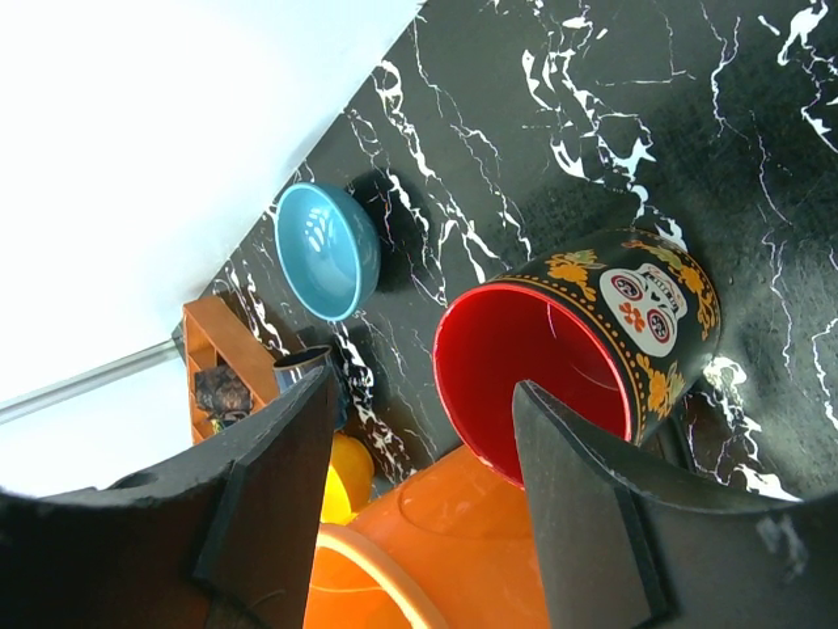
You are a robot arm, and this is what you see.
If the gripper's lateral error is its position minus the mug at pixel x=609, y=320's, with rightward positive in the camera view, is that error positive or negative?

negative

On a round trip from its current spot to the mug and back, does the gripper's outbound leg head left in the camera view?

no

